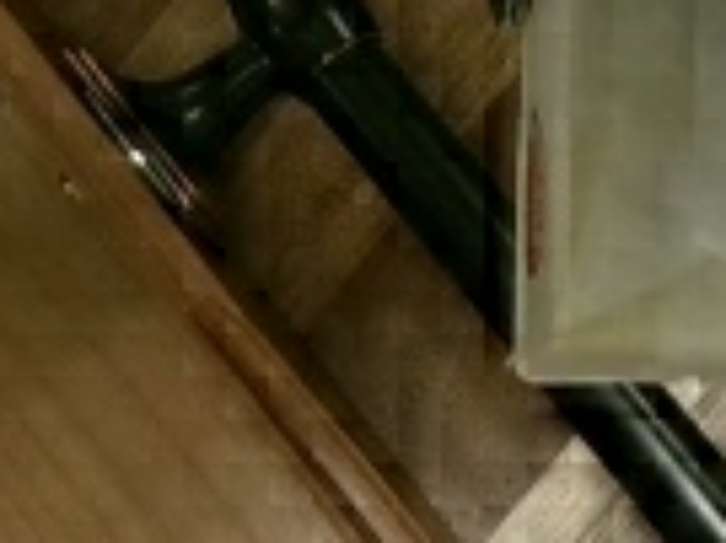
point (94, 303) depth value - 436 millimetres
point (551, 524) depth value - 428 millimetres
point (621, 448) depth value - 365 millimetres
